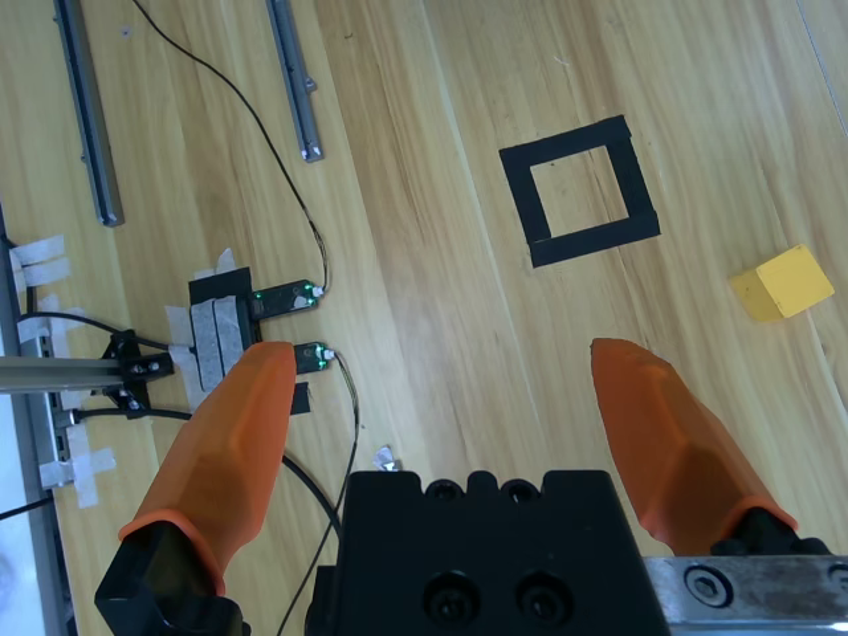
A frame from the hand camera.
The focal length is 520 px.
> Planning a pinch grasp: is the black tape square at pixel (611, 133) narrower than the 3 inches finger gap?
no
> Is the yellow cube at pixel (790, 281) nearer to the camera than the black tape square at pixel (611, 133), or the other way round? Tell me briefly.
It's the yellow cube.
